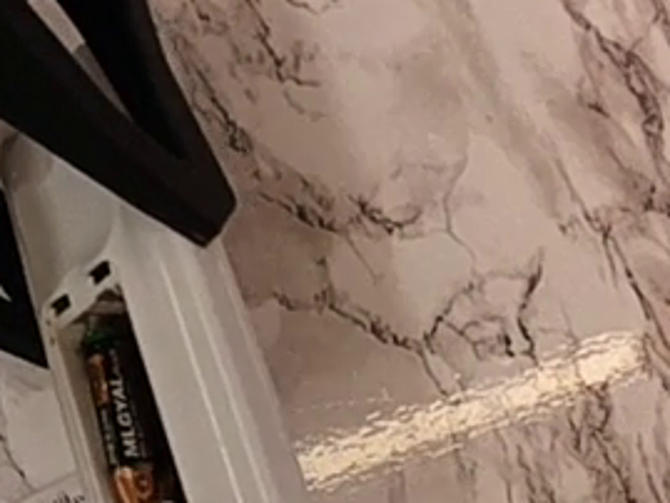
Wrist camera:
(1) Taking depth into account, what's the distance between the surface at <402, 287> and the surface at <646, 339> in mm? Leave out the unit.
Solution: 80
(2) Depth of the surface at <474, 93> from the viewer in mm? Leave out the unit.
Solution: 272
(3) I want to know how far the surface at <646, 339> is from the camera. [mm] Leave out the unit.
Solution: 259
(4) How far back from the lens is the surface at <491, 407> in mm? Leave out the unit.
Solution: 249
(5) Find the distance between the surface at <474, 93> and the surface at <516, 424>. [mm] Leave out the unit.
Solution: 103
